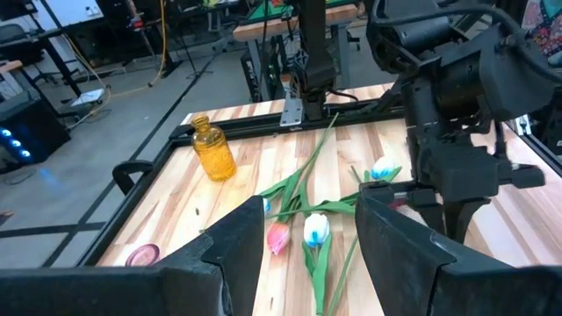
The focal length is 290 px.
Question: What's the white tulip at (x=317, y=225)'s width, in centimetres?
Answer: 3 cm

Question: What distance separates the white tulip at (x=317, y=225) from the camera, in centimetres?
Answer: 40 cm

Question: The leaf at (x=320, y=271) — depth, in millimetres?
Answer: 355 mm

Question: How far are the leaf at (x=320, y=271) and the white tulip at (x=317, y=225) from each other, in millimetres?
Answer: 64 mm

